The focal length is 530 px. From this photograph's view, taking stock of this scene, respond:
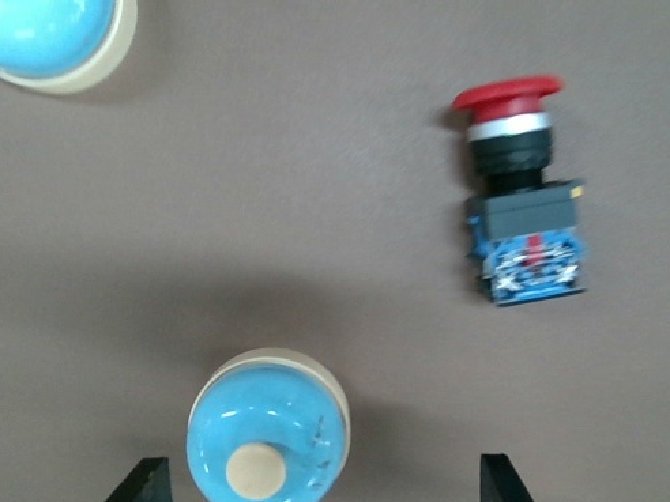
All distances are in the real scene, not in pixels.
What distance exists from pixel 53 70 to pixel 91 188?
0.146ft

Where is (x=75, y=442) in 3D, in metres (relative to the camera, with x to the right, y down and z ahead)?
(-0.108, 0.080, 0.221)

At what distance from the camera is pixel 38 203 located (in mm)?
214

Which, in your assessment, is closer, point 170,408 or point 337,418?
point 337,418

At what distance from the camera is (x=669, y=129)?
20.5 cm

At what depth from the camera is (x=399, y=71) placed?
0.207 meters

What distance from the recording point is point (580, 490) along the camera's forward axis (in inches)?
8.54

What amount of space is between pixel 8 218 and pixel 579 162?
0.749 ft

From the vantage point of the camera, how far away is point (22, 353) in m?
0.218

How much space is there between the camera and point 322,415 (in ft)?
0.618

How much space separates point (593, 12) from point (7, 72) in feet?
0.721

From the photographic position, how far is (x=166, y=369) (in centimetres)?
21.8

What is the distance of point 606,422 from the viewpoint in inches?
8.44

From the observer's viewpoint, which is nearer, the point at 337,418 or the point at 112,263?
the point at 337,418

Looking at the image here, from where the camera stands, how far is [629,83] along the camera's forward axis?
205 mm

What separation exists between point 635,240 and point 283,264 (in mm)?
143

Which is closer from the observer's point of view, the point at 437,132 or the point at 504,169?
the point at 504,169

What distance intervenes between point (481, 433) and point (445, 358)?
0.036m

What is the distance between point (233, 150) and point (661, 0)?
177 mm

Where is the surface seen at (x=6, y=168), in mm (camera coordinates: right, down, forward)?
(-129, -32, 213)

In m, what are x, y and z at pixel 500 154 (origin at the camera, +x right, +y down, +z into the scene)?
(0.057, -0.033, 0.181)
